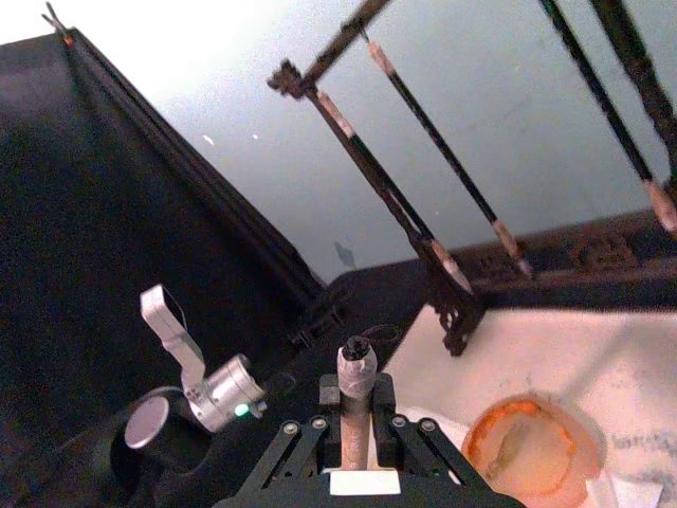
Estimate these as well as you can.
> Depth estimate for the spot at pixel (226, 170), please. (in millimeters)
Roughly 1058 mm from the viewpoint.
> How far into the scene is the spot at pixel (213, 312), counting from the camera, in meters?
I'd say 1.034 m.
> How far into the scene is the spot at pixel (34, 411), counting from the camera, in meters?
Roughly 0.821 m from the viewpoint.
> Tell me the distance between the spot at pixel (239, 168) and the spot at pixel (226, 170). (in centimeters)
About 6.7 cm.
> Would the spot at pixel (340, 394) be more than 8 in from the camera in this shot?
No
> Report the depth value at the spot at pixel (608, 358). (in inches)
It's 13.6 in away.
